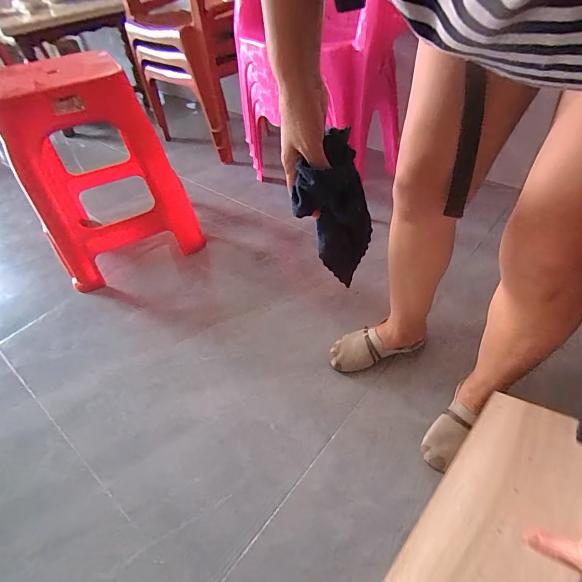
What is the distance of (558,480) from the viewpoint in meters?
0.401

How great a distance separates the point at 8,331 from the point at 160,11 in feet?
4.014

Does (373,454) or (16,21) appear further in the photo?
(16,21)

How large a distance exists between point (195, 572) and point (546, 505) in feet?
1.577

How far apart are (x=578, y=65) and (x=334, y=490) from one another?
0.614 m

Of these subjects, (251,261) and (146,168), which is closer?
(146,168)

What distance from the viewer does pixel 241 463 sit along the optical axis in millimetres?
651

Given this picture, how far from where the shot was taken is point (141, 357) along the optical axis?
0.822m

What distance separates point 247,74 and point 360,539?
1115 millimetres

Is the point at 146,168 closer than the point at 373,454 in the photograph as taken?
No

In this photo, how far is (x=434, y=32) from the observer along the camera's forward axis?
22.0cm

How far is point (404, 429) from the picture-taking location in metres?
0.670

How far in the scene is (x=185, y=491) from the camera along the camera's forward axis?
63.1 centimetres

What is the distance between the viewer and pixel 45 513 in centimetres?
60.9

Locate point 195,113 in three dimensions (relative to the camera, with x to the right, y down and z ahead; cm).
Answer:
(-48.4, -89.8, 192.8)

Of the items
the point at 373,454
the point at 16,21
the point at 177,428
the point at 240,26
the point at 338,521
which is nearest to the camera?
the point at 338,521

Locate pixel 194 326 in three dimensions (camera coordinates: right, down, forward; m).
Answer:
(-0.227, 0.085, 0.884)

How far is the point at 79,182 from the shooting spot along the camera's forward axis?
104.2 centimetres

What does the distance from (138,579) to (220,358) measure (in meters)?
0.393

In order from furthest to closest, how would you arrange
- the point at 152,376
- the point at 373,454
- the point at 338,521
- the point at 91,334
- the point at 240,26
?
the point at 240,26 > the point at 91,334 > the point at 152,376 > the point at 373,454 > the point at 338,521

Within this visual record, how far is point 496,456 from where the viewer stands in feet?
1.462

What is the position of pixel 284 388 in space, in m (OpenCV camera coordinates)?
(-0.012, 0.197, 0.748)

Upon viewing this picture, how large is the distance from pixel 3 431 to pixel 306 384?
1.852 ft
